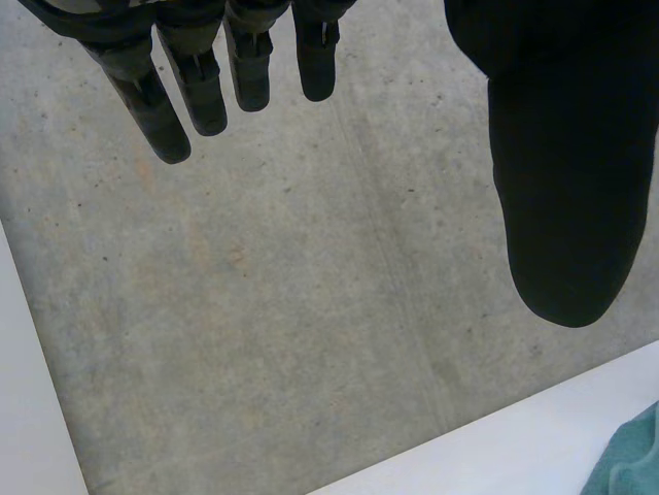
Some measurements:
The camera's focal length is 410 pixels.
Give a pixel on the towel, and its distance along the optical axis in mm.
(x=628, y=465), 445 mm
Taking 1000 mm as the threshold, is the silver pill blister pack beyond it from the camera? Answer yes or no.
not found
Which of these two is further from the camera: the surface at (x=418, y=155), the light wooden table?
light wooden table not found
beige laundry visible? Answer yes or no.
no
